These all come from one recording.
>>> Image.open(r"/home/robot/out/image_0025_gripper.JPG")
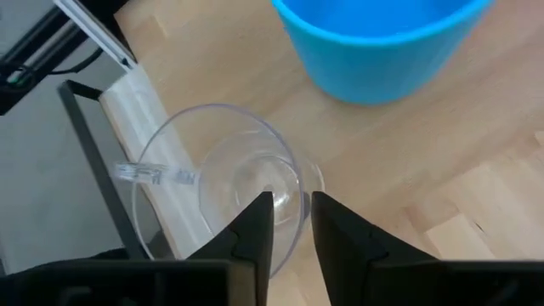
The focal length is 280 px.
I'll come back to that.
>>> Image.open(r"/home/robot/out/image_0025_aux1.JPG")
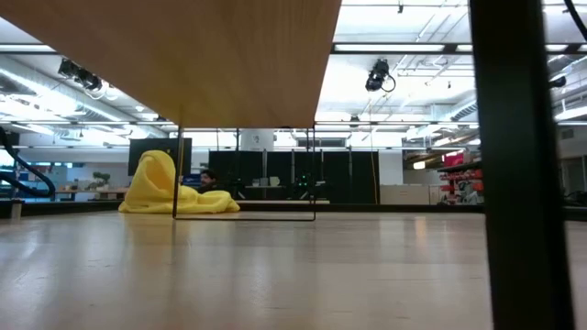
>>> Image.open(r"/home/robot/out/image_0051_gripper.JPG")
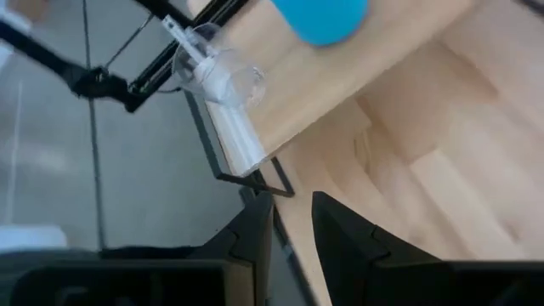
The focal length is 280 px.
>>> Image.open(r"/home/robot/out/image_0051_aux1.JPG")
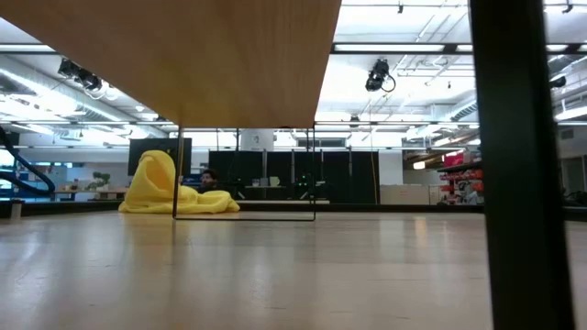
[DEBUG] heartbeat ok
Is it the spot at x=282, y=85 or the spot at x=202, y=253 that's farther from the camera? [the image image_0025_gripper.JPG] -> The spot at x=282, y=85.
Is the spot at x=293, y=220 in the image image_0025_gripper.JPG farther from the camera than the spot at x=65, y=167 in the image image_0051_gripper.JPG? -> No.
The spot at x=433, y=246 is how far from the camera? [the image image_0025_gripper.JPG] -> 11.0 inches.
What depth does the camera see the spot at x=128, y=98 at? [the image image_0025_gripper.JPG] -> 8.7 inches.
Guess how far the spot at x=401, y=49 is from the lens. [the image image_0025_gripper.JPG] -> 3.6 inches.
